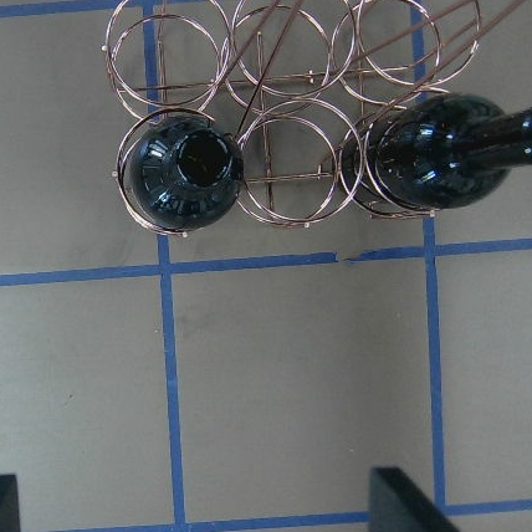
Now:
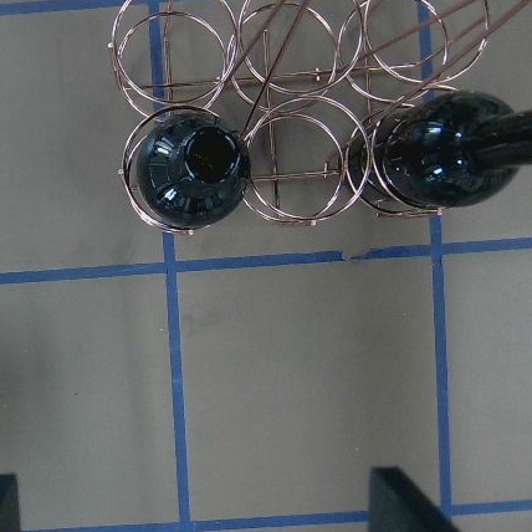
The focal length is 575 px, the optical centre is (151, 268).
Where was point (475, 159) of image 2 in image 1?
[466, 161]
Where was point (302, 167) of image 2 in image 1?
[296, 169]
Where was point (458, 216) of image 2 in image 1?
[450, 218]
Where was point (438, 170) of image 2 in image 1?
[430, 172]
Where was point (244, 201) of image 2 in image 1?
[237, 204]
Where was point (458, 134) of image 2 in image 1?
[449, 136]
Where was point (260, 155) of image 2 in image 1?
[254, 157]
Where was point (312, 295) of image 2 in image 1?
[306, 296]
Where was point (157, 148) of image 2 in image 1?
[150, 151]
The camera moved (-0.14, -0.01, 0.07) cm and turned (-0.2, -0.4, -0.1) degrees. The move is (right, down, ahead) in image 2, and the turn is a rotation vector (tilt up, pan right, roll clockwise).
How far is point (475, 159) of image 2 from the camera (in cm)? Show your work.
Same point in image 1: (466, 161)
Lens distortion: small
Corrected for the turn = (466, 161) rotated by (0.2, 0.4, 0.1) degrees = (472, 159)
Parallax in x = 472 - 475 = -3 px, too small to triangulate
Estimated depth ≈ 32.2 cm
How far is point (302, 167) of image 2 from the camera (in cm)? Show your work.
Same point in image 1: (296, 169)
Lens distortion: small
Corrected for the turn = (296, 169) rotated by (0.2, 0.4, 0.1) degrees = (301, 167)
Parallax in x = 301 - 302 = -1 px, too small to triangulate
Estimated depth ≈ 51.3 cm
